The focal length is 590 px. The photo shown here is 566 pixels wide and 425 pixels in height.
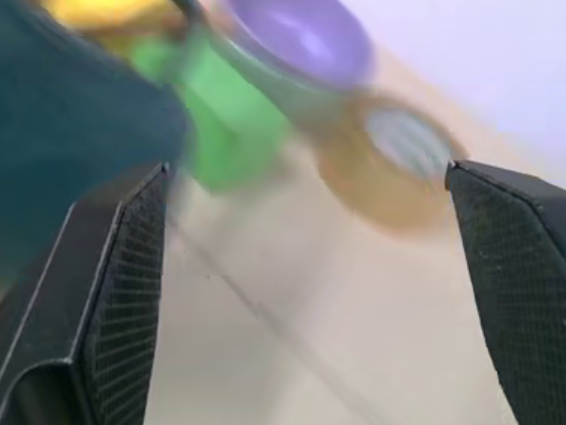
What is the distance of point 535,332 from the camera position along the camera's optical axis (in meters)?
0.077

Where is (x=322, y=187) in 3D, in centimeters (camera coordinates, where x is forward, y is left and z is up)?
(42.2, -2.8, 1.8)

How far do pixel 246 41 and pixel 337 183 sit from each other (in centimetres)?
11.5

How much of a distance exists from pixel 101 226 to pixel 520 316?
0.055m

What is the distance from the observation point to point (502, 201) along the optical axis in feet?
0.280

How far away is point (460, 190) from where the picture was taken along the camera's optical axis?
10.2cm

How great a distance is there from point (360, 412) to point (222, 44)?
0.240 meters

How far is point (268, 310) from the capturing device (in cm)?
33.2

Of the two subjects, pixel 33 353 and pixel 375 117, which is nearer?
pixel 33 353

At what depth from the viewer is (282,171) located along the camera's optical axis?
413mm

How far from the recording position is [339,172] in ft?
1.332

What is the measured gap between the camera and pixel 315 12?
478 mm

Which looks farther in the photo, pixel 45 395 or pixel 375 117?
pixel 375 117

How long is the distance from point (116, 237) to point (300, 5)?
43.7 centimetres

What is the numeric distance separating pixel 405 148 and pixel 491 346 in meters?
0.353

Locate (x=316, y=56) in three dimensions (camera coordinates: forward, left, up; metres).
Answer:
(0.456, -0.026, 0.123)

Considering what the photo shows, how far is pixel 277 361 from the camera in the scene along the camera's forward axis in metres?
0.312

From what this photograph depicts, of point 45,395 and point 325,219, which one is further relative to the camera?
point 325,219

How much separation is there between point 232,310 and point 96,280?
260mm

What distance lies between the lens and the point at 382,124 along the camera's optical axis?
443 mm

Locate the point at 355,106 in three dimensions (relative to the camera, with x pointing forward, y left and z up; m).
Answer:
(0.439, -0.054, 0.079)
